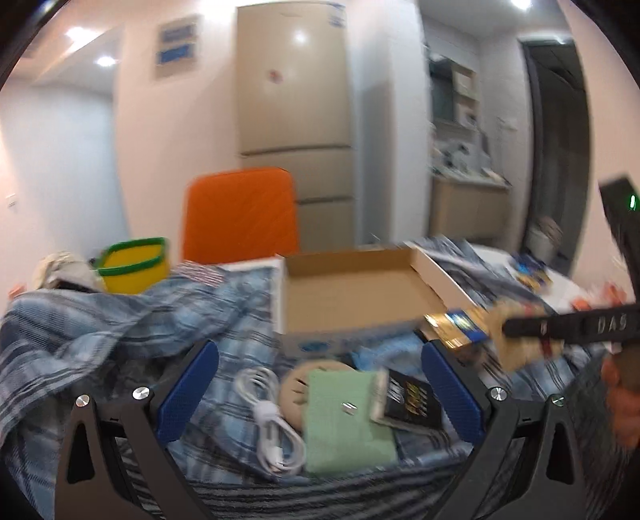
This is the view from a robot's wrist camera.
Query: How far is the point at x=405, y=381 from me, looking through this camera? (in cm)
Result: approx. 18.2 centimetres
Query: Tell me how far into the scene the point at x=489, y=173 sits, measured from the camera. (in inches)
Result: approx. 60.4 inches
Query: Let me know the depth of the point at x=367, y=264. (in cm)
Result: approx. 42.3 centimetres
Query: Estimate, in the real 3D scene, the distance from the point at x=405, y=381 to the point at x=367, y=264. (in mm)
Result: approx. 262 millimetres
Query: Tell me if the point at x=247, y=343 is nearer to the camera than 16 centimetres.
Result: no
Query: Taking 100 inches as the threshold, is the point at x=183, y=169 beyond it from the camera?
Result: no
